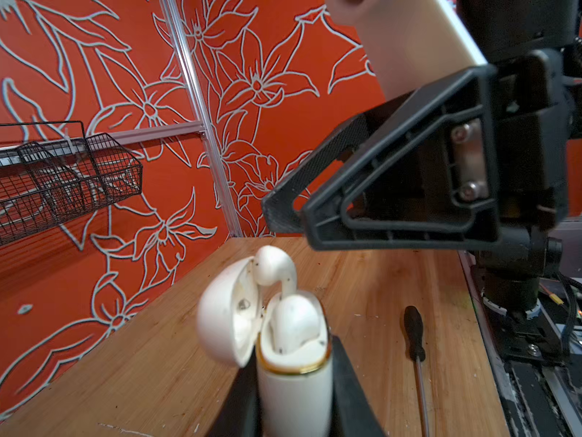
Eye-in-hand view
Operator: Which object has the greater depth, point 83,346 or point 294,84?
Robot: I think point 294,84.
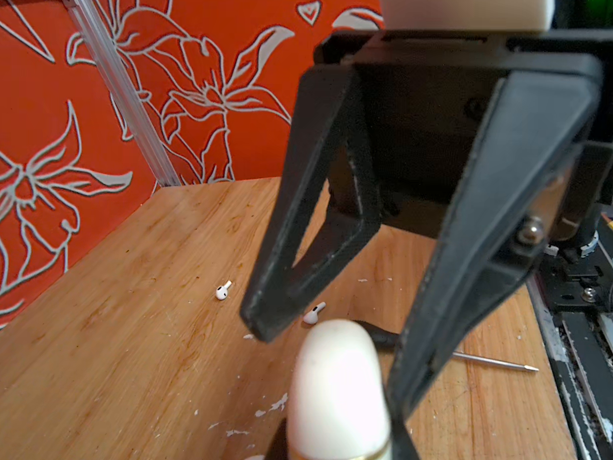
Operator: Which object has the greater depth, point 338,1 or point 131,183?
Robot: I think point 131,183.
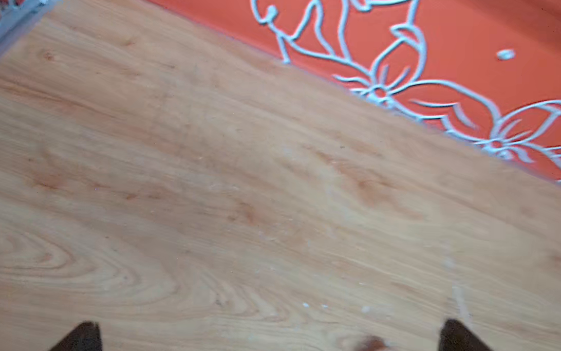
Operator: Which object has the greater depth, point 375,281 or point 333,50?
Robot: I think point 333,50.
